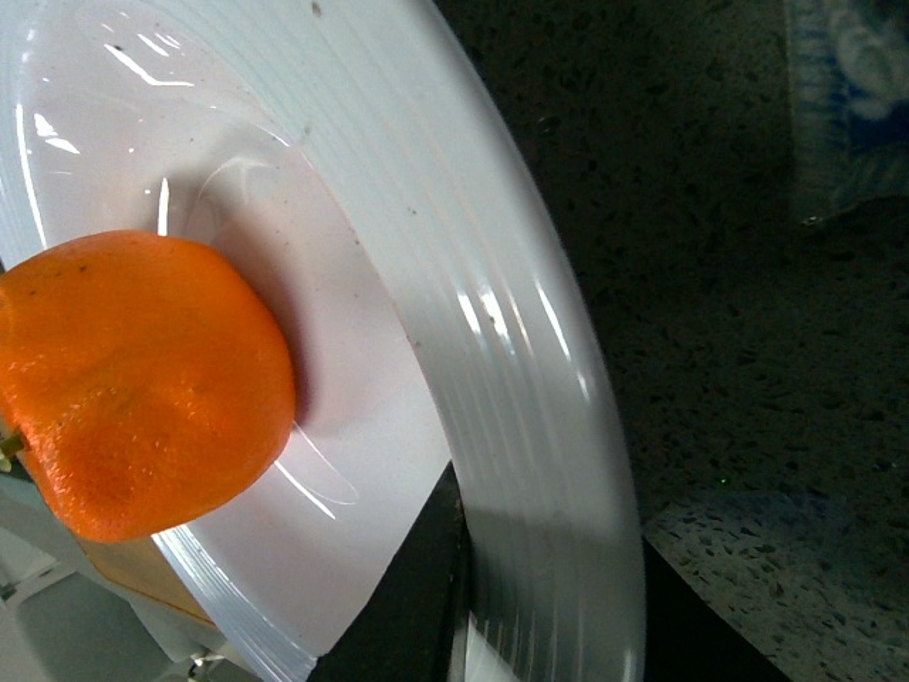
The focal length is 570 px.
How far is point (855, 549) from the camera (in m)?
0.097
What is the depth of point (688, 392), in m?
0.101
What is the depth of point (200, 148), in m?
0.132
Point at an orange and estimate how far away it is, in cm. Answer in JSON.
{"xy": [144, 385], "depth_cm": 11.4}
